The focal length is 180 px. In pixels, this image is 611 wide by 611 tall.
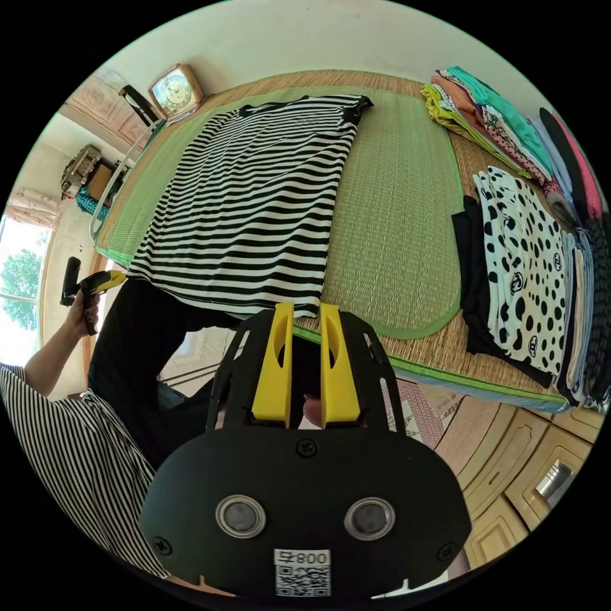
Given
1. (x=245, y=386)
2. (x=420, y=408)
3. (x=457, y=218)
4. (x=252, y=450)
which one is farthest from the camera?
(x=420, y=408)

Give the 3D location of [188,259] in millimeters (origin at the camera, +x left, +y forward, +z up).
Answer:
(216, 272, 92)

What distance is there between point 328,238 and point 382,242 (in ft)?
0.234

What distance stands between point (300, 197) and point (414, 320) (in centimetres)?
23.5

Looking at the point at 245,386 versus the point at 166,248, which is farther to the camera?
the point at 166,248

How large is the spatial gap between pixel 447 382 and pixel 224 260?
36.0 centimetres

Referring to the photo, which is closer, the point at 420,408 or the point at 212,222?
the point at 212,222

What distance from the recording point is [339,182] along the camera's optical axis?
23.2cm

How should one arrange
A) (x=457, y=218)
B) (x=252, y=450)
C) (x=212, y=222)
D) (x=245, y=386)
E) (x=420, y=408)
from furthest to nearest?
1. (x=420, y=408)
2. (x=212, y=222)
3. (x=457, y=218)
4. (x=245, y=386)
5. (x=252, y=450)

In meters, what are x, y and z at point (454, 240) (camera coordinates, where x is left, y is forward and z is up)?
(-0.208, 0.190, 0.100)

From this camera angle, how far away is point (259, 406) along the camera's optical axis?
0.198 ft

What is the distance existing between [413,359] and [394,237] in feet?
0.516

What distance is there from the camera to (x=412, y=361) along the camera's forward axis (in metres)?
0.191

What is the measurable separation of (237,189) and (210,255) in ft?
0.448

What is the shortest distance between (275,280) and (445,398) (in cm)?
87.4

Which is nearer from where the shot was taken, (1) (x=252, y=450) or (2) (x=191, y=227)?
(1) (x=252, y=450)

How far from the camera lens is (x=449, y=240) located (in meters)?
0.191

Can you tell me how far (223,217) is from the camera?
26.8cm

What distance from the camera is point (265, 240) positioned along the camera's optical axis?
0.795 feet

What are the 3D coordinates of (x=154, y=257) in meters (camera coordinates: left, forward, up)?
(0.338, 0.296, 0.117)

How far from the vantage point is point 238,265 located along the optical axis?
247mm

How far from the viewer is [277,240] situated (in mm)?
238

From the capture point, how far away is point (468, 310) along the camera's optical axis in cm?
16.7
